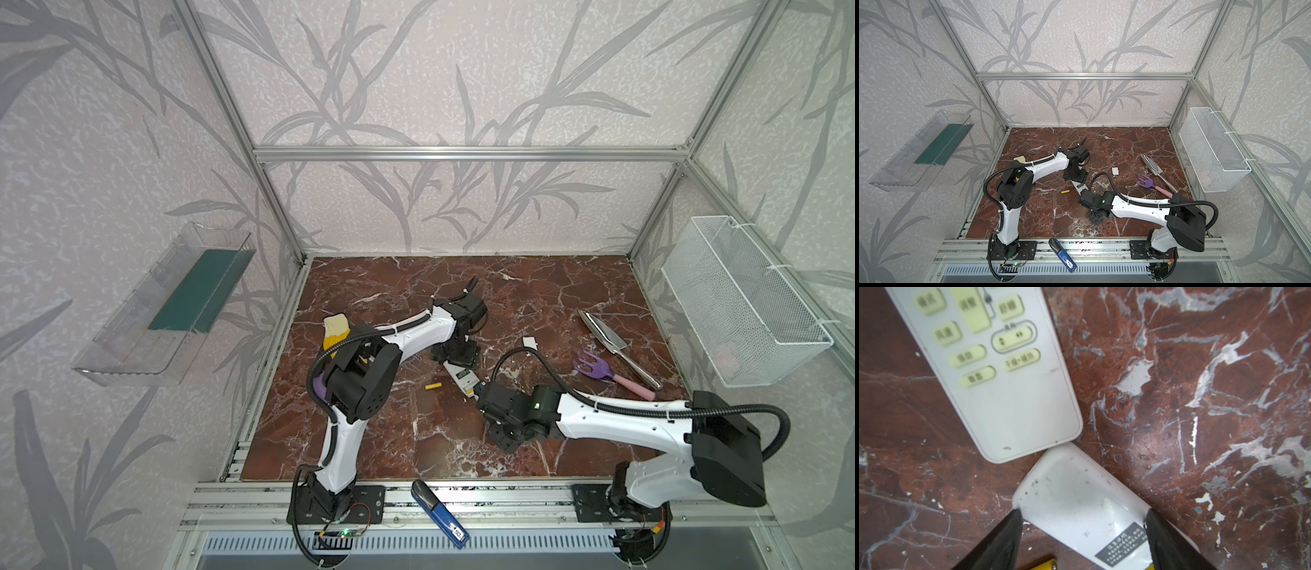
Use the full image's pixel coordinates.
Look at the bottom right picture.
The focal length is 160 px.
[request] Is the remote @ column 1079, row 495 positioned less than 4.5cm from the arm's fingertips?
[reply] Yes
